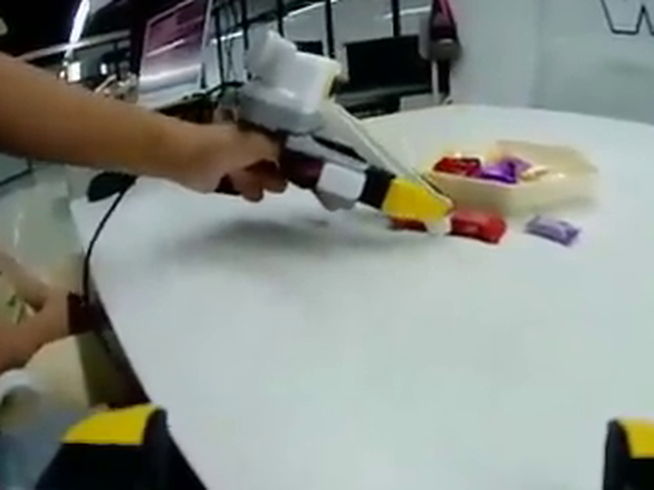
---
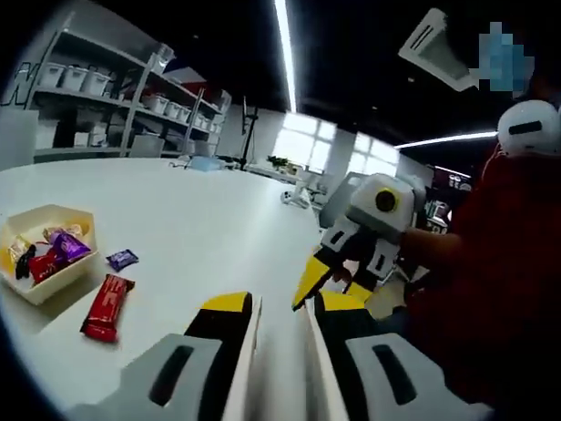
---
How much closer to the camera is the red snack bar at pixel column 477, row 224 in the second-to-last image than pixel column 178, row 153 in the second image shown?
269.2 cm

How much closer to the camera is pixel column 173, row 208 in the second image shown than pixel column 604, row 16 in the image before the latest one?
136.6 cm

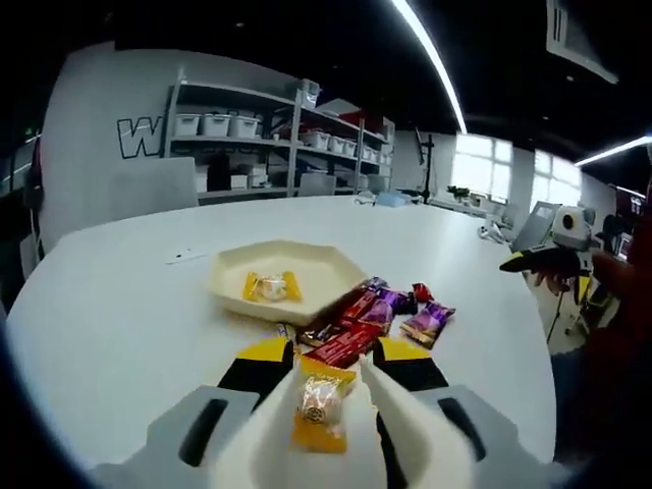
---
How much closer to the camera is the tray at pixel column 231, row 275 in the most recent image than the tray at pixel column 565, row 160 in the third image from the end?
12.4 cm

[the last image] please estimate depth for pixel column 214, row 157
207.2 cm

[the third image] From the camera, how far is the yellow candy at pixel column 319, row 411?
10.6 cm

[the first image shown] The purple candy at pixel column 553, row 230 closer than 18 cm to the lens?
No

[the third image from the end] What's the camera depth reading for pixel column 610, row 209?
32.4 cm

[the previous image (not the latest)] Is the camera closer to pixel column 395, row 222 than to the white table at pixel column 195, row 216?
Yes

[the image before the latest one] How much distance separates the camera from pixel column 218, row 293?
20.4 cm

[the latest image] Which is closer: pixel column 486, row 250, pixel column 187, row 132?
Pixel column 486, row 250

